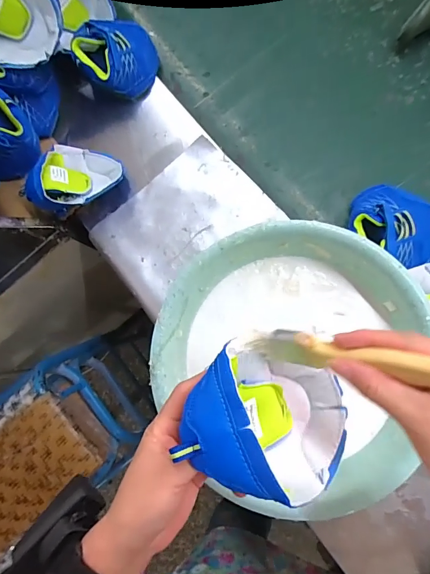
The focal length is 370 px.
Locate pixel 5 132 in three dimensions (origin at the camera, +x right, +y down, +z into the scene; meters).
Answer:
(-0.304, -0.224, 0.542)

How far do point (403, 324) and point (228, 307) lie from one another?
0.679 feet

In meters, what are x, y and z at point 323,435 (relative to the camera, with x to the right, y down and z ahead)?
(0.094, 0.129, 0.324)

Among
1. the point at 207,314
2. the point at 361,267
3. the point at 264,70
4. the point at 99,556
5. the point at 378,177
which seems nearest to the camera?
the point at 99,556

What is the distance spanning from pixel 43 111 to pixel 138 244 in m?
0.286

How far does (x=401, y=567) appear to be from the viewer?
474mm

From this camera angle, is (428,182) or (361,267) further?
(428,182)

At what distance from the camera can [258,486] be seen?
0.256m

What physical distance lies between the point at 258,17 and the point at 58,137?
1.295ft

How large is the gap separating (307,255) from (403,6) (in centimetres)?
45.9

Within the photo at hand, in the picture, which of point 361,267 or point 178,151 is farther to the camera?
point 178,151

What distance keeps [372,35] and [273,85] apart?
170mm

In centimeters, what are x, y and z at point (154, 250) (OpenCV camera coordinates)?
(-9.1, -5.5, 56.2)

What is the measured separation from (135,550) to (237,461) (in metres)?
0.105

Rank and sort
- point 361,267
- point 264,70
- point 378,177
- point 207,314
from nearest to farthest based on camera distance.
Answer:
1. point 361,267
2. point 207,314
3. point 378,177
4. point 264,70

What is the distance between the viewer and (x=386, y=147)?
21.80 inches

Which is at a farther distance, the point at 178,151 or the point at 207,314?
the point at 178,151

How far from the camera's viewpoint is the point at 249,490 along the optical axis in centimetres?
25.8

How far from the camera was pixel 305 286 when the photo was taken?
0.475 m

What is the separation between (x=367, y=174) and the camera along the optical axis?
554 millimetres

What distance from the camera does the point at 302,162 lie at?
577 millimetres

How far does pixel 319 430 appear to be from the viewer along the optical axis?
0.328 meters

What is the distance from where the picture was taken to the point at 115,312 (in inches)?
43.51
